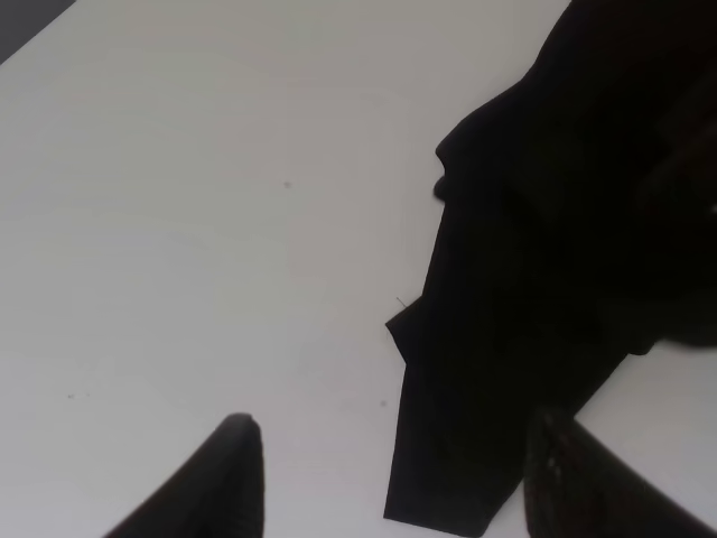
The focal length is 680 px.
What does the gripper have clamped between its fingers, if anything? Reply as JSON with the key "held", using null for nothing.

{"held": null}

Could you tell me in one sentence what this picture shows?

A piece of black fabric lies on a plain pale surface, with two dark gripper fingers showing at the bottom edge and a dark blurry shape at the right.

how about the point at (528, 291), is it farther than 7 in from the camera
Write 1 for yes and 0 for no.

1

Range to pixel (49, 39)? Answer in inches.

It's roughly 15.4 in from the lens.

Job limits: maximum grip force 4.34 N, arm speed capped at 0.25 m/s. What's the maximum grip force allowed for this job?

The maximum grip force is 4.34 N.

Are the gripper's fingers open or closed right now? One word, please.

Open

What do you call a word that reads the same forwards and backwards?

A word that reads the same in both directions is called a palindrome.

